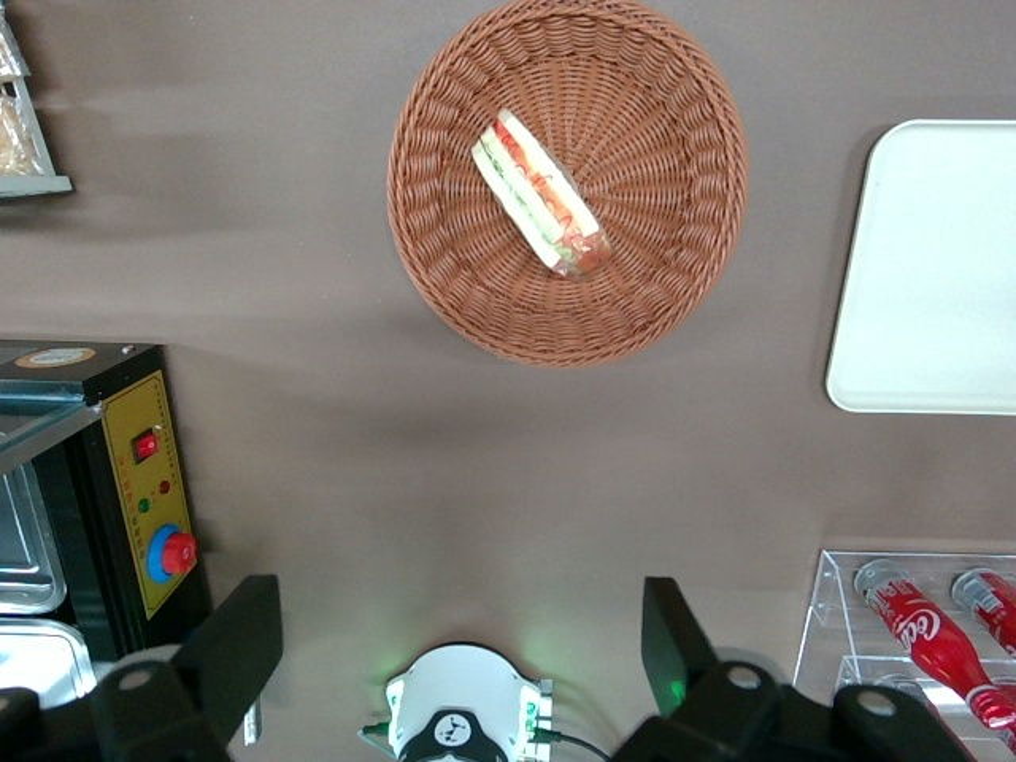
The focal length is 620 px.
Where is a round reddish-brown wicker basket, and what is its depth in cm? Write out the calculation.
Location: (669, 269)
Edges: (388, 183), (746, 183)
Apparent span = 746 − 388 = 358 px
Real span ≈ 29.0 cm
Distance from the camera = focal length × real span ÷ apparent span = 620 × 29.0 ÷ 358 = 50.2 cm
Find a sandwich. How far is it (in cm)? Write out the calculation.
Location: (537, 188)
Edges: (509, 215), (564, 176)
Apparent span = √((564 − 509)² + (215 − 176)²) = 67 px
Real span ≈ 4.9 cm
Distance from the camera = focal length × real span ÷ apparent span = 620 × 4.9 ÷ 67 = 45.3 cm
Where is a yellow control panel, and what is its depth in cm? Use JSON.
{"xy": [143, 510], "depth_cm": 59.0}
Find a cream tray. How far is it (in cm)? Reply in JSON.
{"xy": [935, 269], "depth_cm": 56.2}
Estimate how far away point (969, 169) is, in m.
0.532
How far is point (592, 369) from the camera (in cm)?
61.1
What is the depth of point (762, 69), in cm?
51.3
